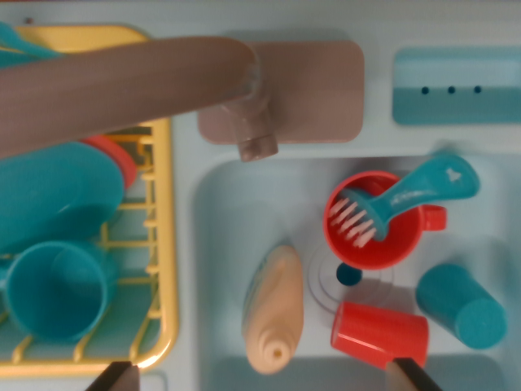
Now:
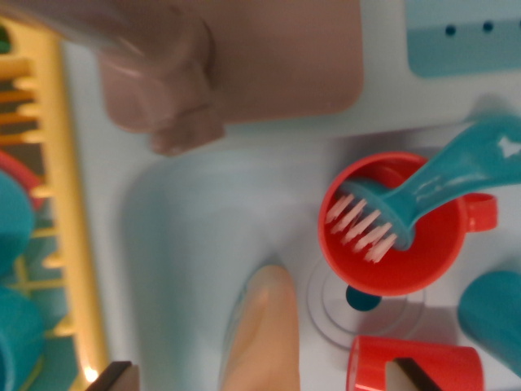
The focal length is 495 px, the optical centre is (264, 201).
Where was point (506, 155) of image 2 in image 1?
[451, 179]
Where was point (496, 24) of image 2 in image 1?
[457, 89]
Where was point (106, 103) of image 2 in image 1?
[200, 124]
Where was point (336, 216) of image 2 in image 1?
[336, 212]
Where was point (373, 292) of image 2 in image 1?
[358, 267]
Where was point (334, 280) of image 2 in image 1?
[328, 262]
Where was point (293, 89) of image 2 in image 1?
[318, 126]
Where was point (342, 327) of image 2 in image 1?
[331, 296]
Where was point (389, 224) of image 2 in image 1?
[371, 220]
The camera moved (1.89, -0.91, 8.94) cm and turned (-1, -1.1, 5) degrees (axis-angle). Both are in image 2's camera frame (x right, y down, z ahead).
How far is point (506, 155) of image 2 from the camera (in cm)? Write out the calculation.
Same point in image 1: (451, 179)
Lens distortion: small
With the camera's turn undone = (451, 179) rotated by (1, 1.1, -5) degrees = (459, 153)
Disparity in x = 459 - 506 = -47 px
Pixels from centre = 459 - 264 = 195 px
Depth = (focal length × move right - pixels from centre × move ahead) / disparity = (495 × 1.89 - 195 × 8.94) / (-47) = (935.55 - 1743.3) / (-47) = -807.75 / (-47) = 17.2 cm
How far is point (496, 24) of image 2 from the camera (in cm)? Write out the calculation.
Same point in image 1: (457, 89)
Lens distortion: small
With the camera's turn undone = (457, 89) rotated by (1, 1.1, -5) degrees = (458, 62)
Disparity in x = 458 - 496 = -38 px
Pixels from centre = 458 - 264 = 194 px
Depth = (focal length × move right - pixels from centre × move ahead) / disparity = (495 × 1.89 - 194 × 8.94) / (-38) = (935.55 - 1734.36) / (-38) = -798.81 / (-38) = 21.0 cm
